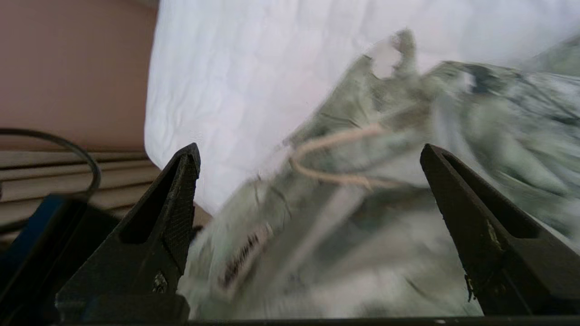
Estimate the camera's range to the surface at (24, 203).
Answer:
Roughly 101 centimetres
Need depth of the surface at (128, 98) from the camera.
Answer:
Roughly 125 centimetres
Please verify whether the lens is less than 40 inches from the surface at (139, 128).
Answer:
No
